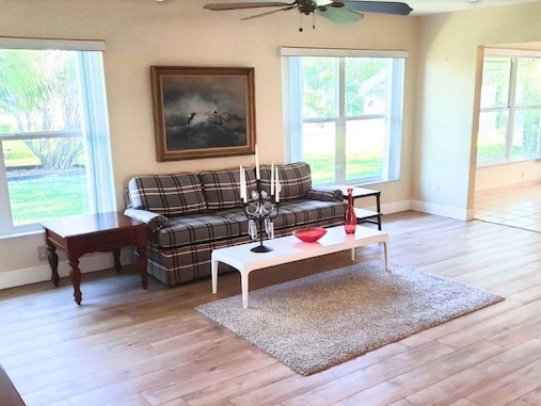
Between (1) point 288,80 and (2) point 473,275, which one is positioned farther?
(1) point 288,80

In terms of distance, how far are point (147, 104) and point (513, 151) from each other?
6018mm

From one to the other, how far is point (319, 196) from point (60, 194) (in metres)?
2.45

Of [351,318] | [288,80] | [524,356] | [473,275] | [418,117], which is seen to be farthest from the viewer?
[418,117]

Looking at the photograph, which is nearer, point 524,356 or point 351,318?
point 524,356

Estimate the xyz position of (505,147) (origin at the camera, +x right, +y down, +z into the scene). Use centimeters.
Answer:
(362, -86, 804)

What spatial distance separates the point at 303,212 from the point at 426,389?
237 cm

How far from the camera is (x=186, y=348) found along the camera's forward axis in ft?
10.5

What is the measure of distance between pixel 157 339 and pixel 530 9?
187 inches

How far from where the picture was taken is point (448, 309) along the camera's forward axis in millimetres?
3619

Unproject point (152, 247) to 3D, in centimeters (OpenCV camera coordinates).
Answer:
(-98, 37, 435)

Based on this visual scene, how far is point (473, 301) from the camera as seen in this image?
3.76 meters

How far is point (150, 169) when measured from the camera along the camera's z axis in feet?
16.0

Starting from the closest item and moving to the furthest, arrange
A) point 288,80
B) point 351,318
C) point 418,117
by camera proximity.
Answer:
point 351,318 < point 288,80 < point 418,117

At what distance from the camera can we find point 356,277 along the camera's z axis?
4.33 m

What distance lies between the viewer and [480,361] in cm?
295

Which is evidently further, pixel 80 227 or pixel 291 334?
pixel 80 227

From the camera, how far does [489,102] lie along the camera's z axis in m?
7.68

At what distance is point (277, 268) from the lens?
4.73m

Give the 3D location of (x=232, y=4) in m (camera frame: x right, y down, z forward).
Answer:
(-0.25, -1.28, 3.40)

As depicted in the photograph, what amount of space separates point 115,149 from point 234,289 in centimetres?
165

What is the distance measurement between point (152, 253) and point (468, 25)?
428cm

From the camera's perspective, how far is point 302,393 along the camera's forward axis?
269 centimetres
